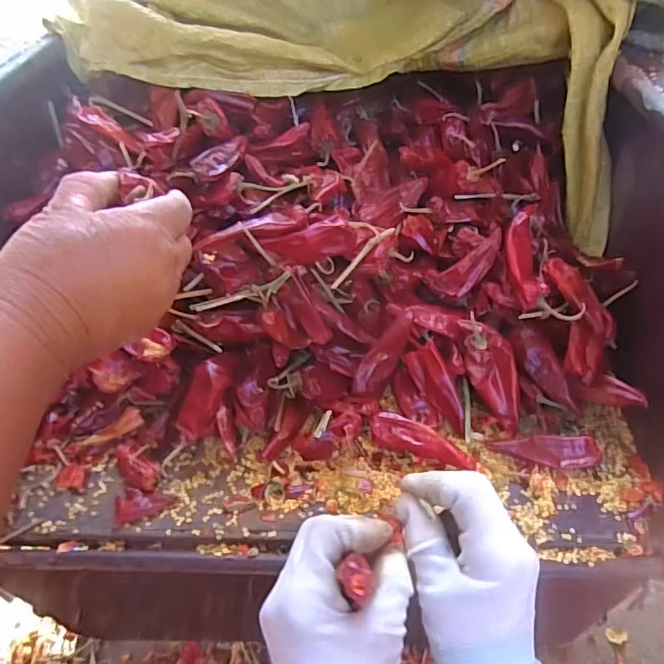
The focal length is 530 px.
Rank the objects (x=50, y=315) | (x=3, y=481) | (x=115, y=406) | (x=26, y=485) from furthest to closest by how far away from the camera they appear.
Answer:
(x=115, y=406)
(x=26, y=485)
(x=50, y=315)
(x=3, y=481)

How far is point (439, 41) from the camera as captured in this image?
517 millimetres

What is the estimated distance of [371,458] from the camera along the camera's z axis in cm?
43.5

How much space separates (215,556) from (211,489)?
0.175 feet

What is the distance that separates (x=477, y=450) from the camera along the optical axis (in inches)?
17.14

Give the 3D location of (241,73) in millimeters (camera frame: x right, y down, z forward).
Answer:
(-81, -233, 500)

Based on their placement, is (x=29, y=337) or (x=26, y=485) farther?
(x=26, y=485)

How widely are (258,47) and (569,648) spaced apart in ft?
2.784

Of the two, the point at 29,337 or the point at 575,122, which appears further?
the point at 575,122

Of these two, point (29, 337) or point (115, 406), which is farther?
point (115, 406)

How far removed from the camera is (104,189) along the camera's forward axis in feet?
0.981

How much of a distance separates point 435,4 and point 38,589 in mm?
891

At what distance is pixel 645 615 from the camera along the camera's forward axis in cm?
74.8

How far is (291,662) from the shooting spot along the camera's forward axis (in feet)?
0.861

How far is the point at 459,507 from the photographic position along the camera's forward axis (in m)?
0.287

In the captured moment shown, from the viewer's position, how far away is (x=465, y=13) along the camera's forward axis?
51.5cm

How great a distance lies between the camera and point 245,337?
468 mm

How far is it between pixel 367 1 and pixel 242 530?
1.736ft

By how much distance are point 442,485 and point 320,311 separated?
0.213m

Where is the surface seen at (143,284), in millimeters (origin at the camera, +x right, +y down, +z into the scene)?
(-94, -23, 274)

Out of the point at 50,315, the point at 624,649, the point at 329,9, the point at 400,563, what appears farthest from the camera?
the point at 624,649

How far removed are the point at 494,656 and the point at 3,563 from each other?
0.345 m

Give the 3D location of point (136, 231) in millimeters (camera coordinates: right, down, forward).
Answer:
(-95, -48, 267)
